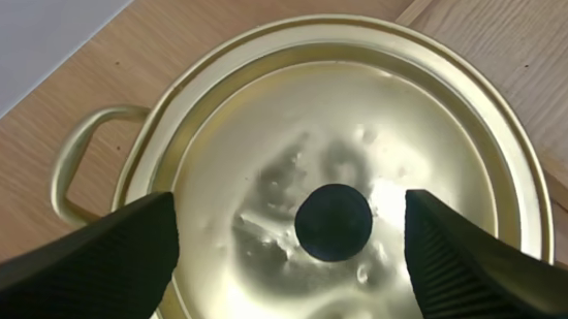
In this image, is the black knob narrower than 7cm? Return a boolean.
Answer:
true
